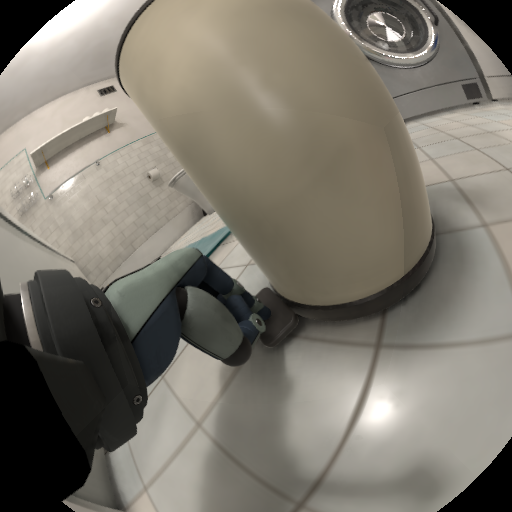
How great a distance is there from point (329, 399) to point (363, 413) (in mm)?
22

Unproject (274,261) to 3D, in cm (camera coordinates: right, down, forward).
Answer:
(1.1, 0.3, 11.3)

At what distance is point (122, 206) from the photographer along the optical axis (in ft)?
4.635

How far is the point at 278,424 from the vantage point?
0.262 ft

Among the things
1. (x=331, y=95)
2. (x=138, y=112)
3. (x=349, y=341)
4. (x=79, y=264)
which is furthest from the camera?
(x=138, y=112)

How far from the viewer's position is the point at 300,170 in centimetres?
7.0

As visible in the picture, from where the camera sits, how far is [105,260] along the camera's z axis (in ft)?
4.173

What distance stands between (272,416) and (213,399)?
0.189ft

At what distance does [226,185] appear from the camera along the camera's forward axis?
0.294 ft

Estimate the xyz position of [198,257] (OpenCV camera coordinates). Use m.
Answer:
(-0.034, 0.001, 0.109)

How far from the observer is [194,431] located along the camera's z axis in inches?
3.81

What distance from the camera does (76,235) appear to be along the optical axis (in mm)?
1093

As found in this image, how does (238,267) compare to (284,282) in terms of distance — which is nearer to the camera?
(284,282)

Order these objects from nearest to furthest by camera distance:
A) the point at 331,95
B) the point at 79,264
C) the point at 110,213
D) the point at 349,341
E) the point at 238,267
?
the point at 331,95
the point at 349,341
the point at 238,267
the point at 79,264
the point at 110,213

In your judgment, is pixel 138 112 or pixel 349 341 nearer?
pixel 349 341

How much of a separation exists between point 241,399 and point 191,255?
0.107 m

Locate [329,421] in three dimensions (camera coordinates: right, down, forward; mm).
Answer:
(39, 87, 67)

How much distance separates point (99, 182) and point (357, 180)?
2028mm

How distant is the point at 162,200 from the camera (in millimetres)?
1699

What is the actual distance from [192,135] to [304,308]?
0.419 feet

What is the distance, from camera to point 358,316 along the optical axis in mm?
107

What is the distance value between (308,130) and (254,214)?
4.8 cm
